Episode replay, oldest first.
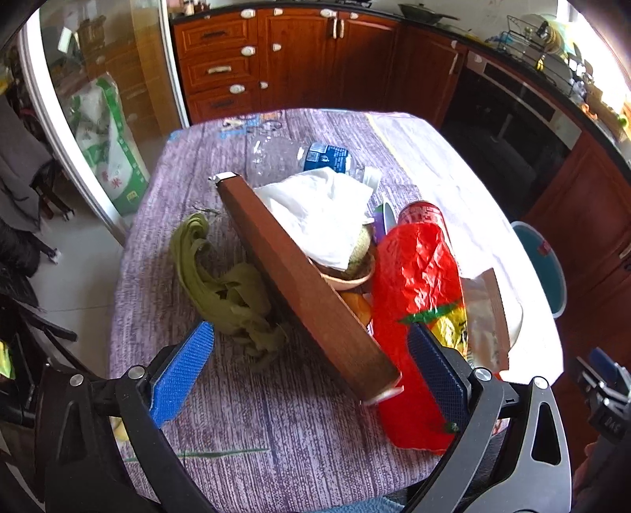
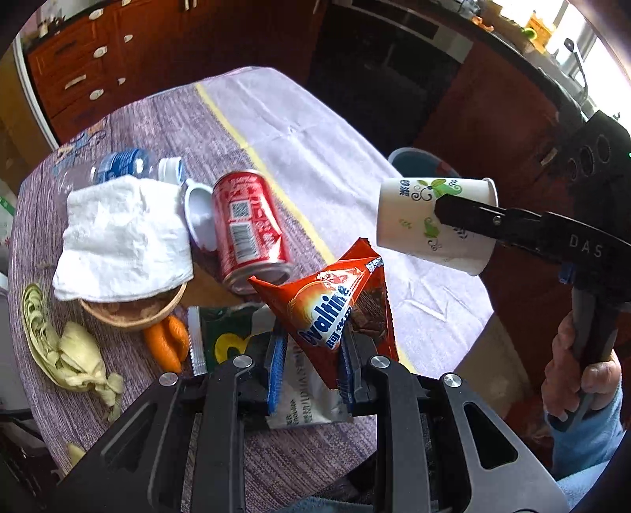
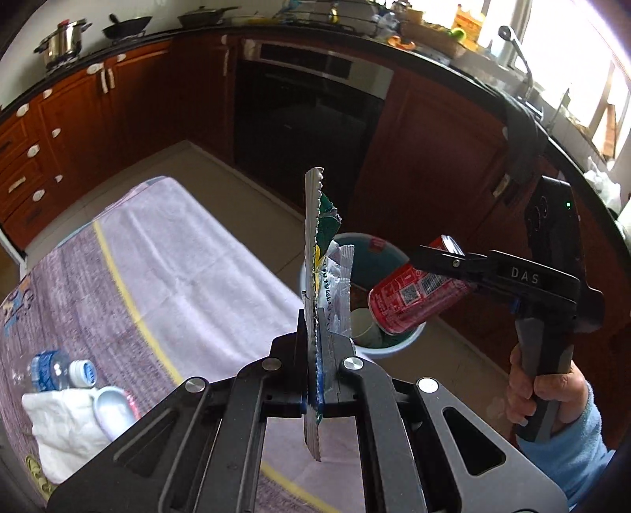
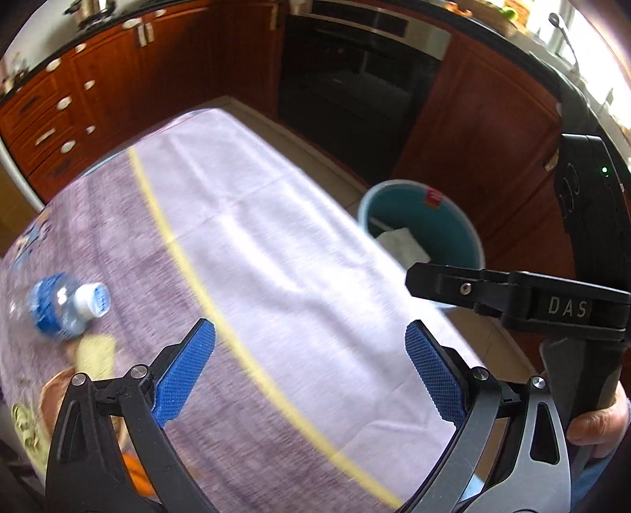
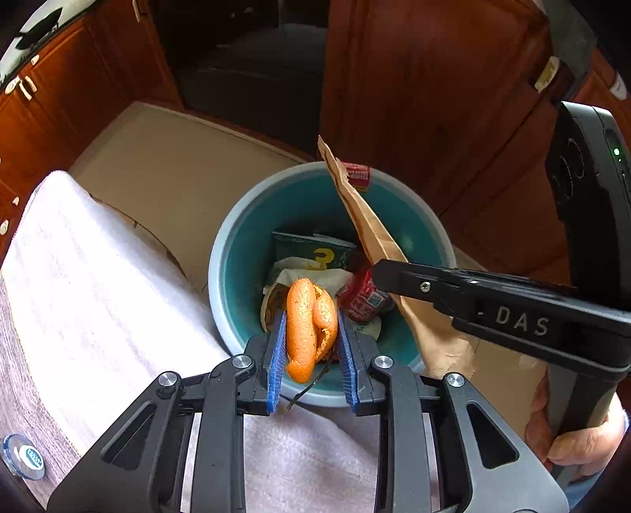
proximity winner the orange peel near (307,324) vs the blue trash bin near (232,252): The orange peel.
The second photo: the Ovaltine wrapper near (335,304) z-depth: 0.099 meters.
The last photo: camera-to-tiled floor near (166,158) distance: 0.760 meters.
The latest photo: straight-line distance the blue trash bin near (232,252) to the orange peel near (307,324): 0.141 meters.
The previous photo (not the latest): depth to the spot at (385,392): 0.178 meters.
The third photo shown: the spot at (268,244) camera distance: 0.958 meters.
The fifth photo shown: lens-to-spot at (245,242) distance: 0.246 meters.
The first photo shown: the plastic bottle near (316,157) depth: 0.253 meters.
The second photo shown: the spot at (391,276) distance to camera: 0.238 meters.
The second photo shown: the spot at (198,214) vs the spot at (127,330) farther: The spot at (198,214).
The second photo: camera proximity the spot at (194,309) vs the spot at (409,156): The spot at (194,309).
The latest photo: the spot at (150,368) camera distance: 0.120 meters.
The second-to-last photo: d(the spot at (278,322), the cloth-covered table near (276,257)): 0.064 meters.
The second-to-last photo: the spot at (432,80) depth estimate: 0.423 meters.
